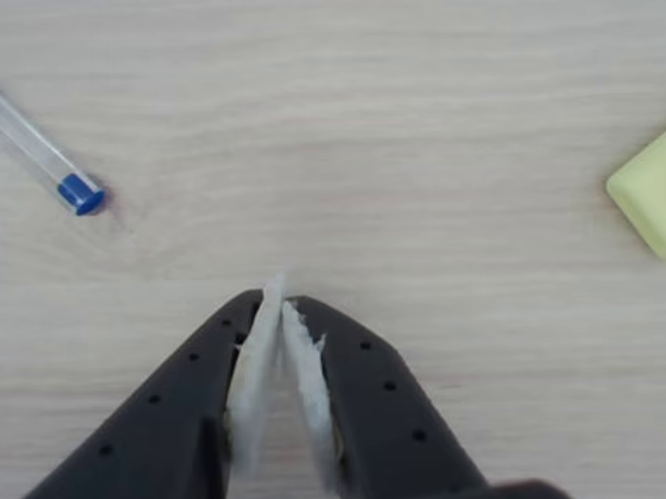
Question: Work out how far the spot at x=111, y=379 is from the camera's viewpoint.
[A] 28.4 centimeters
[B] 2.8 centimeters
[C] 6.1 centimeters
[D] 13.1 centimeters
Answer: [D]

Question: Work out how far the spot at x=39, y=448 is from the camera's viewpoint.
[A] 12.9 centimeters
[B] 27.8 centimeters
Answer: [A]

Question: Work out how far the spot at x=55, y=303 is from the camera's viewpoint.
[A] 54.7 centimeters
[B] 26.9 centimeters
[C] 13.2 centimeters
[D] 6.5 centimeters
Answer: [C]

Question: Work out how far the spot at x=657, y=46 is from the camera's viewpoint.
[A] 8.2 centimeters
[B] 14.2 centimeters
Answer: [B]

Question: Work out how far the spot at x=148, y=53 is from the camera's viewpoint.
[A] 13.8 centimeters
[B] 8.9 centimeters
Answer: [A]

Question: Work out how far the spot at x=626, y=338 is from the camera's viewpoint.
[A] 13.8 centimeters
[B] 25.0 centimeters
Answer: [A]

